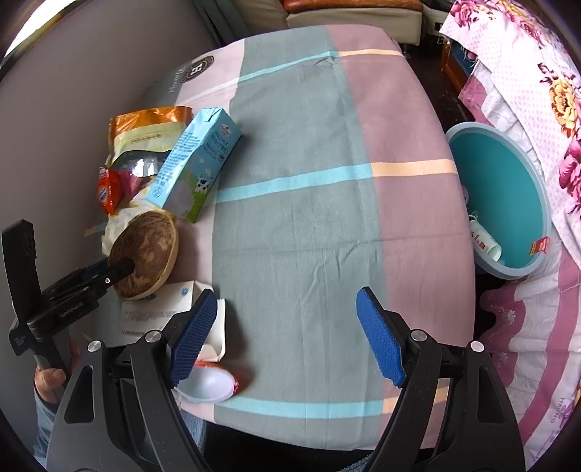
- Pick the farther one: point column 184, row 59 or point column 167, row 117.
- Point column 184, row 59.
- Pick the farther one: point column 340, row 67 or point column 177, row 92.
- Point column 177, row 92.
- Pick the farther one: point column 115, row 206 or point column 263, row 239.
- Point column 115, row 206.
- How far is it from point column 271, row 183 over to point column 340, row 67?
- 19.5 centimetres.
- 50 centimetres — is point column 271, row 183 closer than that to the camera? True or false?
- True.
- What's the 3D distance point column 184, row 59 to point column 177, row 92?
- 56.2 centimetres.
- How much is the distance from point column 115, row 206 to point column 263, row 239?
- 23.4 centimetres.
